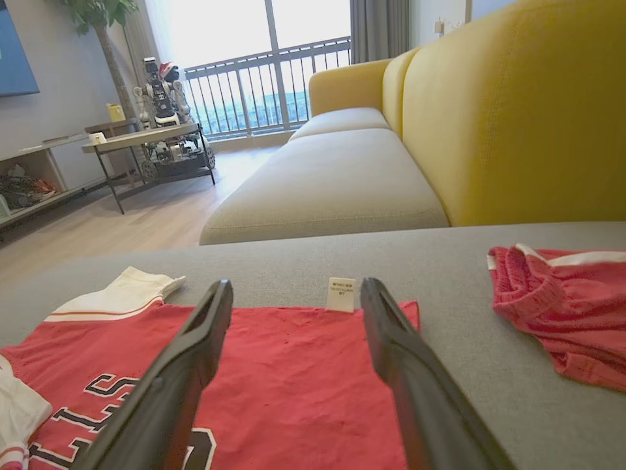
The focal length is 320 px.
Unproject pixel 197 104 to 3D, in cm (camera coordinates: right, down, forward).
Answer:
(-148.1, -166.7, 414.1)

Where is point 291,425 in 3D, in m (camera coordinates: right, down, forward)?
(-0.015, 0.132, 0.213)

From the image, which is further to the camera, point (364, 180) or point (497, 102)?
point (364, 180)

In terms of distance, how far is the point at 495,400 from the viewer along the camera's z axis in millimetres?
220

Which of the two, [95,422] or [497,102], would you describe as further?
[497,102]

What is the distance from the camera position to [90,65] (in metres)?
2.99

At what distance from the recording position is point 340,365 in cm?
25.4

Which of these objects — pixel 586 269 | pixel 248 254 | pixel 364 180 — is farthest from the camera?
pixel 364 180

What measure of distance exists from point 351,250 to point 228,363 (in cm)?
23.3

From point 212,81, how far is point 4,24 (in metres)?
2.14

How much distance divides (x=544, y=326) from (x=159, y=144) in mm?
3458

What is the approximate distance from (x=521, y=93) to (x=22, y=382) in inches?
29.42

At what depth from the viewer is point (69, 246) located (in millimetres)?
1706

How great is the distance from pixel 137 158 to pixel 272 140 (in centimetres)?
159.7

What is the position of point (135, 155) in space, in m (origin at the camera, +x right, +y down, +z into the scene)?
(-1.560, -0.697, 2.773)

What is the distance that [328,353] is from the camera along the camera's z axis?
0.874 feet

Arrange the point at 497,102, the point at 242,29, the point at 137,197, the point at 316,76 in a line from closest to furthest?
the point at 497,102, the point at 137,197, the point at 316,76, the point at 242,29

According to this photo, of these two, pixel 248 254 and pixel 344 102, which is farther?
pixel 344 102

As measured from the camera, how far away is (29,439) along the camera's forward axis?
0.717 feet

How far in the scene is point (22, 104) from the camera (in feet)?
7.59

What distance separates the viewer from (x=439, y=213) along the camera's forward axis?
69.0 centimetres

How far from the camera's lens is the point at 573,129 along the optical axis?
0.53m

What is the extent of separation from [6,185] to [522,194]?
2.94m
